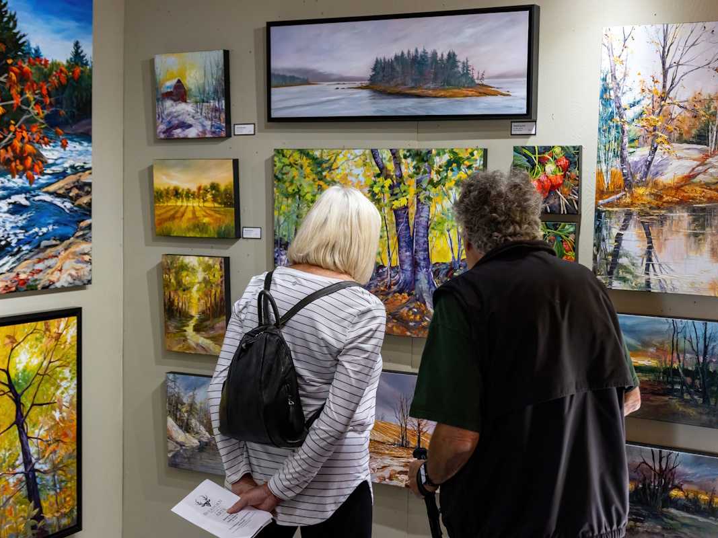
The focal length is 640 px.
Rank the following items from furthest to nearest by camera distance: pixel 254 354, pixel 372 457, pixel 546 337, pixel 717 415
pixel 372 457, pixel 717 415, pixel 254 354, pixel 546 337

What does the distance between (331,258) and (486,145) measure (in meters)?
1.09

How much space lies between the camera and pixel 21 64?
2570 millimetres

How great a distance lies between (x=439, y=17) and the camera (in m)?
2.50

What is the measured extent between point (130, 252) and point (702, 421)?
8.37 ft

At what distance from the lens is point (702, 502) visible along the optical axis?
2.28 m

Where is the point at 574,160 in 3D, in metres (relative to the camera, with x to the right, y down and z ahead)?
(0.80, -0.40, 2.37)

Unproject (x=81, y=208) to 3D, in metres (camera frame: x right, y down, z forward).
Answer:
(-1.23, -0.27, 2.85)

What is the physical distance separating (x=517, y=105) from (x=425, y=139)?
0.38 m

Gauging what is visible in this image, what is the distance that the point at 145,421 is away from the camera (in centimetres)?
314

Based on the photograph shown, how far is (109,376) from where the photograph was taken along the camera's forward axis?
308 centimetres

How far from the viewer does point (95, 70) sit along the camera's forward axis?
9.54ft

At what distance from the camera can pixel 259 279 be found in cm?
177

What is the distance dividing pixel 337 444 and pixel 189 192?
1666mm

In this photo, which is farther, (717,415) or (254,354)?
(717,415)

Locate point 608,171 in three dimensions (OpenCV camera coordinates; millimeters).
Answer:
(907, -353, 2320)

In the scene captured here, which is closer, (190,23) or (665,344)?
(665,344)

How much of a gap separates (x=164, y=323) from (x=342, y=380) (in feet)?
5.56

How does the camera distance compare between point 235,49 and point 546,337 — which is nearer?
point 546,337

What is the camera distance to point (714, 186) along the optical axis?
2180mm

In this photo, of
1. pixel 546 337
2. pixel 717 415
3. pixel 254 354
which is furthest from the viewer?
pixel 717 415

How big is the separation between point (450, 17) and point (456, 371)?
1.67 meters

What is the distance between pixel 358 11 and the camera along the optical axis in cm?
265
